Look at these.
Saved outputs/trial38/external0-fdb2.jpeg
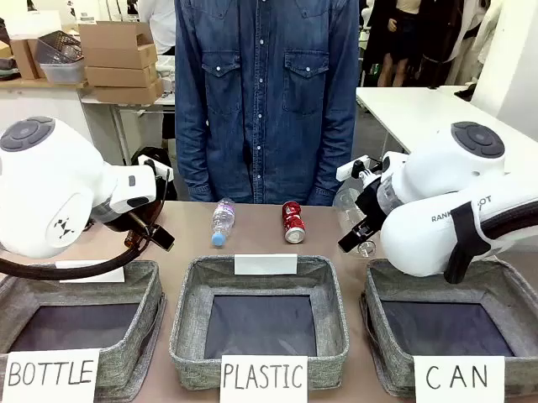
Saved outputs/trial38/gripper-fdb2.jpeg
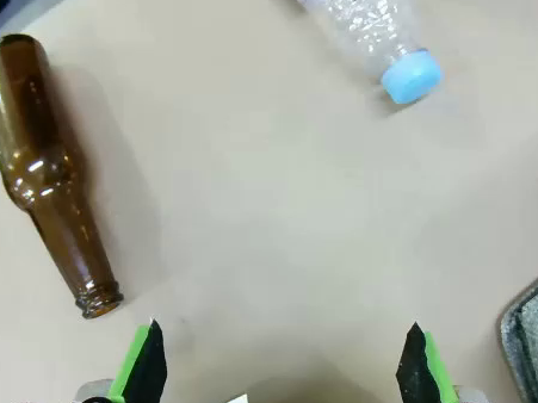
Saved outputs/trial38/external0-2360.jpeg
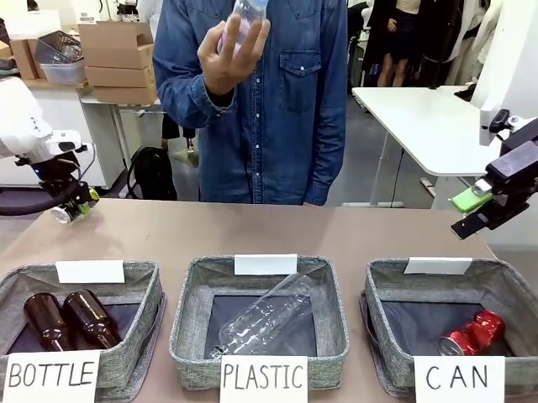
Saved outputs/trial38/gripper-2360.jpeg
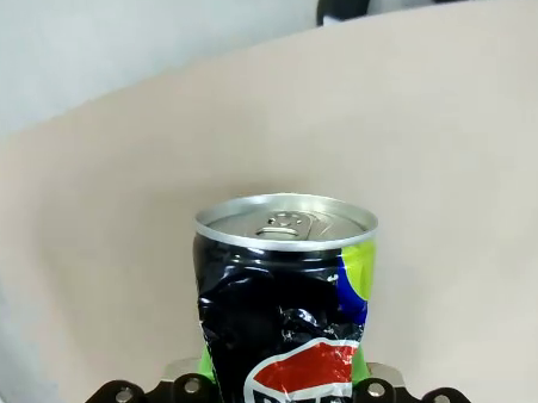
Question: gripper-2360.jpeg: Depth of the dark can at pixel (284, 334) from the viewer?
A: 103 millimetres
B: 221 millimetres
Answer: A

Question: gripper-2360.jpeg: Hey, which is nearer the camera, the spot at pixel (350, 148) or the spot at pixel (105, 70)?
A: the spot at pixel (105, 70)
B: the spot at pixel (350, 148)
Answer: B

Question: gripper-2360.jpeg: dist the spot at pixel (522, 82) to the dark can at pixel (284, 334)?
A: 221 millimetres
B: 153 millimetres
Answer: B

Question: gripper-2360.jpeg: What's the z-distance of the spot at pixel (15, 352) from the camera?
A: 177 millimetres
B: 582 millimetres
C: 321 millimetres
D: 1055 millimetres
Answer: D

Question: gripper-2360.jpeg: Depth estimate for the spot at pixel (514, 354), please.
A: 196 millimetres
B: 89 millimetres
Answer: A

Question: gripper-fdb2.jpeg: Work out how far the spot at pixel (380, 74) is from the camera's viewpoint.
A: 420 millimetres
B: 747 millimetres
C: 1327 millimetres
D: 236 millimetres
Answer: D

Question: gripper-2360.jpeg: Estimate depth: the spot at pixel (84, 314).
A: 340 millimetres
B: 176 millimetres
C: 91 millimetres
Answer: B

